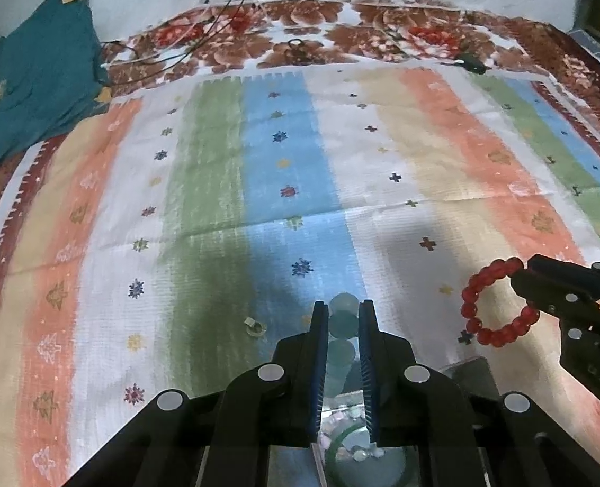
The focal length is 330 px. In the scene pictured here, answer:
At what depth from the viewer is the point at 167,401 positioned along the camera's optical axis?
0.224ft

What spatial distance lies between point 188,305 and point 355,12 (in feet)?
2.702

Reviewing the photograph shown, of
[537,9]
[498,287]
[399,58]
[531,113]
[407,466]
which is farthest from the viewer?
[537,9]

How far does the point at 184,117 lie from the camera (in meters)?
0.520

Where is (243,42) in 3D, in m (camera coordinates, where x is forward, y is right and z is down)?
(0.687, -0.154, -0.491)

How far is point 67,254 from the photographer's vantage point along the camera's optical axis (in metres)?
0.361

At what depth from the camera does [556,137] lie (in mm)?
488

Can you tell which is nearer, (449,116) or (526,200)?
(526,200)

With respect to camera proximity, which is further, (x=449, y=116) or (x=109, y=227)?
(x=449, y=116)

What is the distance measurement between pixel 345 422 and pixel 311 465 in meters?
0.048

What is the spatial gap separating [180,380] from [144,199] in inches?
9.93

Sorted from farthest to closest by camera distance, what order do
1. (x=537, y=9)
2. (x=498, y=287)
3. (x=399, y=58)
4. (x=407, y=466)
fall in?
1. (x=537, y=9)
2. (x=399, y=58)
3. (x=498, y=287)
4. (x=407, y=466)

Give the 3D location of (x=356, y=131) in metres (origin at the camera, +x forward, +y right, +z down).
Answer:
(0.473, 0.084, -0.171)

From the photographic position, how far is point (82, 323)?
30.5 centimetres

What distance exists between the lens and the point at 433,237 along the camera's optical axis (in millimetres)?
350

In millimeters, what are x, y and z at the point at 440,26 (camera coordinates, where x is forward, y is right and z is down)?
(701, 374, -614)

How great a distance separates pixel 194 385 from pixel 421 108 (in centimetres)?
54.8

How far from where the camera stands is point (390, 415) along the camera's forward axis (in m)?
0.067

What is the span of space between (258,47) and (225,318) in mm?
650

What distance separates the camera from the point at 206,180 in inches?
16.79

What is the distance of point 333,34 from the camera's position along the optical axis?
0.689m

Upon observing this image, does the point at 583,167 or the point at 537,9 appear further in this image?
the point at 537,9

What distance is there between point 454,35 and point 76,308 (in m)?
1.006
